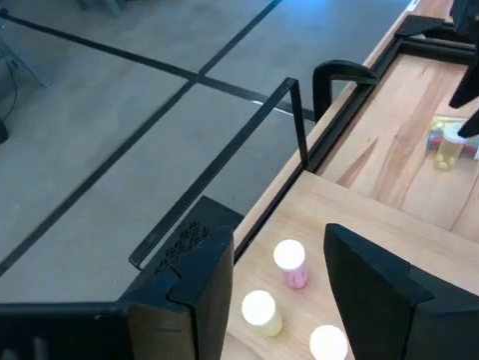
Question: Toward the white cap located at 288,250: must the small bottle located at 452,143 shift left or right in the frame?
Answer: Left.

Question: To drag the white cap located at 288,250 across to the small bottle located at 452,143, does it go up or down in the image?
Answer: Up.

Question: Assess: does a 0.1 metres forward motion of the gripper leave the fingertips short of the white cap located at 288,250? True or false?
Answer: True.

